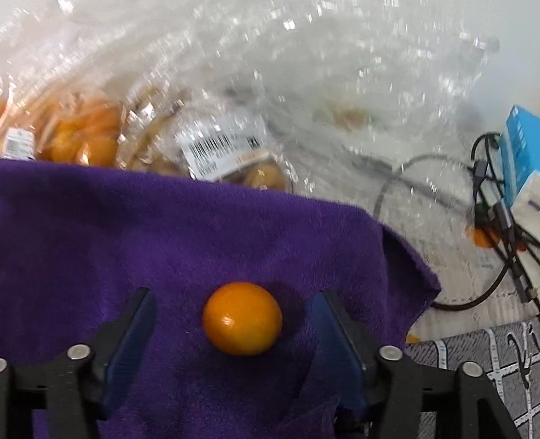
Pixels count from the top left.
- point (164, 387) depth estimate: 11.7cm
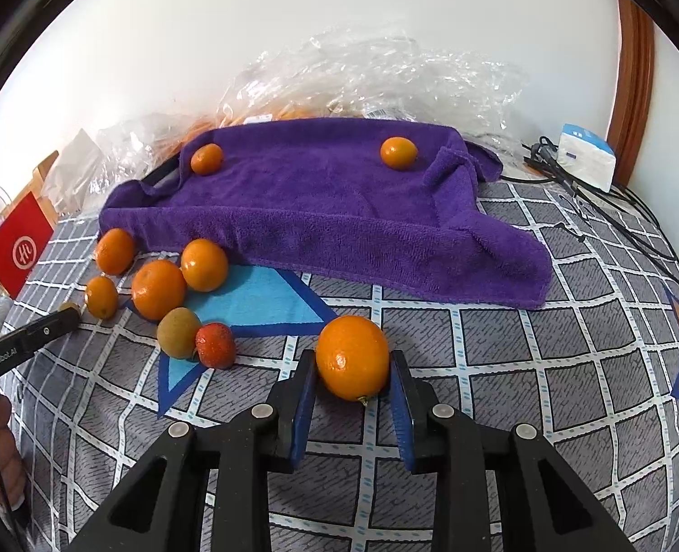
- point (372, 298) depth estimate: 15.2cm
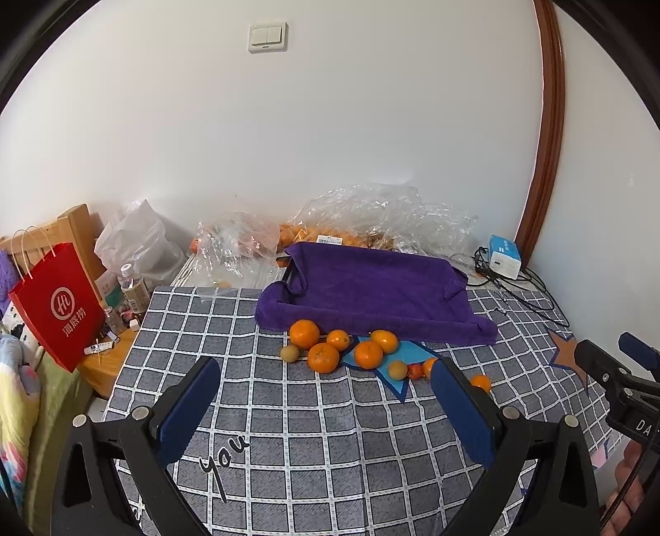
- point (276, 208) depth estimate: 61.8cm
